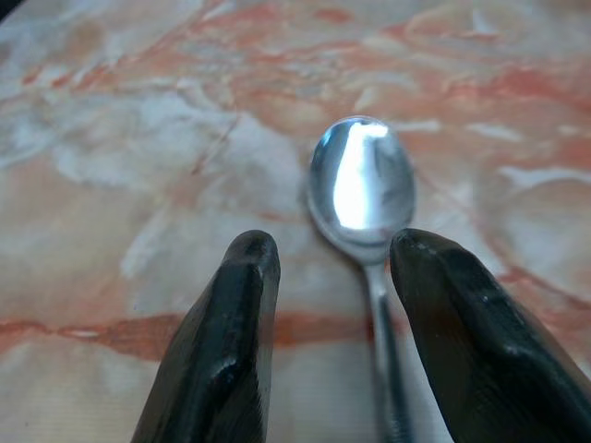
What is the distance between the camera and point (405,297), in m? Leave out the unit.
0.099
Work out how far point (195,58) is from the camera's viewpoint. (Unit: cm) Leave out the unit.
23.3
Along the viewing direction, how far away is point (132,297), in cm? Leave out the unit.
13.1
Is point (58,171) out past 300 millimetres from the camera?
no
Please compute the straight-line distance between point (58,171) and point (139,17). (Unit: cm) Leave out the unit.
15.7
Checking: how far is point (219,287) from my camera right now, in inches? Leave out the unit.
2.8
